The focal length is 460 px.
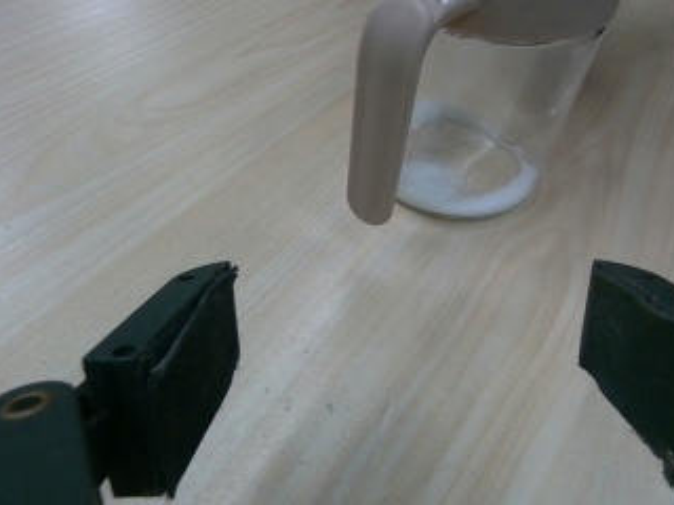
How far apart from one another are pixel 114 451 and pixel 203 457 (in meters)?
0.069

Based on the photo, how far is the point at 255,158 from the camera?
210 mm

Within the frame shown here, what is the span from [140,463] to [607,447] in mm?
127

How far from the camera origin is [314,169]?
206 mm

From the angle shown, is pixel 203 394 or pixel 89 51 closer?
pixel 203 394

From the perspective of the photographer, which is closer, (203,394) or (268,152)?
(203,394)

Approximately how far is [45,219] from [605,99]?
0.925 feet

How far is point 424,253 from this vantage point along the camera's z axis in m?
0.175

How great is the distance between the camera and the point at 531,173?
0.630 ft

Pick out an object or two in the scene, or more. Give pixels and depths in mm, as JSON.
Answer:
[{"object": "jug", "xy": [498, 93], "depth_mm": 154}, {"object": "pale handle", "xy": [382, 116], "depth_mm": 124}]

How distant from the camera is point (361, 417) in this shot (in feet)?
0.445

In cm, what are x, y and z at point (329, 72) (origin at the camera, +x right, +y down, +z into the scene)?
(-0.4, -10.1, 25.8)

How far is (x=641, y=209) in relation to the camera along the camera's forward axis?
0.191 meters

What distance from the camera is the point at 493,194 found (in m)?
0.183

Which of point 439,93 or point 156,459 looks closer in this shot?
point 156,459

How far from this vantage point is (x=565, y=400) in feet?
0.451

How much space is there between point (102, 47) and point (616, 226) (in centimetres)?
28.5

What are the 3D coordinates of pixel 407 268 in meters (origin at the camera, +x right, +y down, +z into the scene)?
(0.027, 0.006, 0.171)
